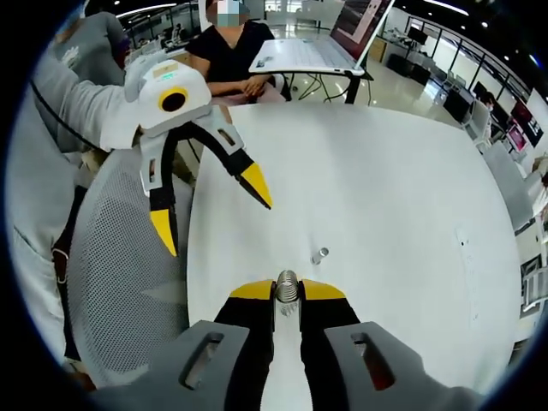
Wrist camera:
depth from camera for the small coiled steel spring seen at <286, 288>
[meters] 0.108 m
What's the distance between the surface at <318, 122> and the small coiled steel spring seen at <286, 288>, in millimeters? 424 mm
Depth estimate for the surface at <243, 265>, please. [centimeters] 25.7 cm
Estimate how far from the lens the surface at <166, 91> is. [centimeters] 10.4 cm
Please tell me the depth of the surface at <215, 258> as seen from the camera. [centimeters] 26.1 cm
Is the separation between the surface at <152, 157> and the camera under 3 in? No
